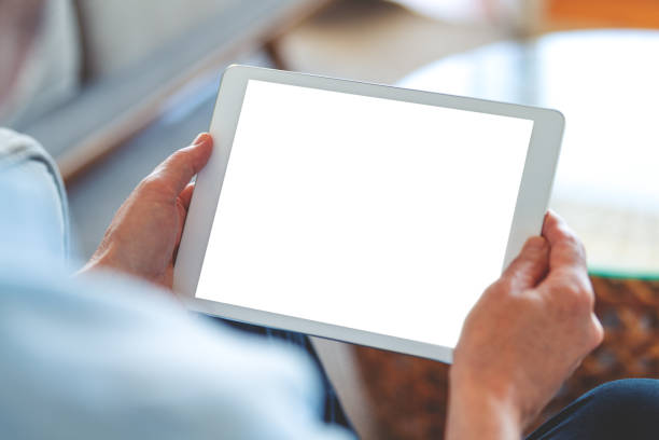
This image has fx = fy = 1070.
Tell me the distance between the camera and the surface at (11, 288). (in cm)

About 49.0 centimeters.

From where this photo was taken, how far away is the white tablet at (362, 208)? (in cm)

About 74.3 centimeters.

Distance, the white tablet at (362, 208) to the surface at (536, 155)? (in cm)

About 12.3 centimeters.

Along the viewing direction, how far away is the surface at (445, 100)? (in cm)

About 73.8 centimeters.

Where along the depth axis is the surface at (452, 276), counting from the camera? (in cm)

About 71.8 centimeters.

Depth reading at the surface at (536, 155)? (in cm)

About 71.6 centimeters.

Give me the direct distance from the surface at (11, 288) to the surface at (452, 276). (in cm)

About 32.2 centimeters.

